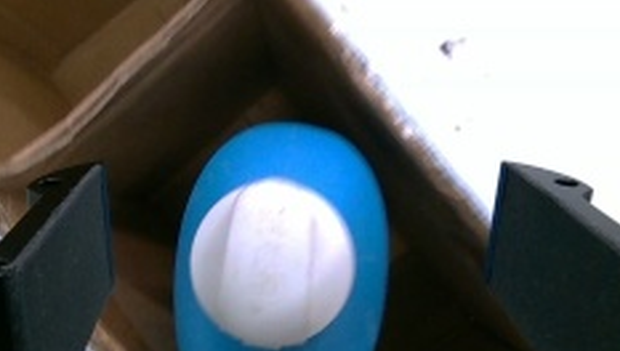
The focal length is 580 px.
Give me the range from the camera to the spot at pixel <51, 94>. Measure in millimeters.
That's 273 millimetres.
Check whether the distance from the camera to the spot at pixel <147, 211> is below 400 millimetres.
Yes
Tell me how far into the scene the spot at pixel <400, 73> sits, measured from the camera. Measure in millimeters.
Approximately 313 millimetres.
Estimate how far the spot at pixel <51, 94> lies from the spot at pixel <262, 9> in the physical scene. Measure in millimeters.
roughly 145 millimetres
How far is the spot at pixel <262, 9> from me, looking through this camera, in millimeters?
180 millimetres or so.
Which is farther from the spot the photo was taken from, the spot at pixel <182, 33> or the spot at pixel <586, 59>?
It's the spot at pixel <586, 59>.
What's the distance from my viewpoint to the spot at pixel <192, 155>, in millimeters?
Its depth is about 283 millimetres.
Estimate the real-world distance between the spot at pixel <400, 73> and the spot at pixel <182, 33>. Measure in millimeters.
About 181 millimetres.
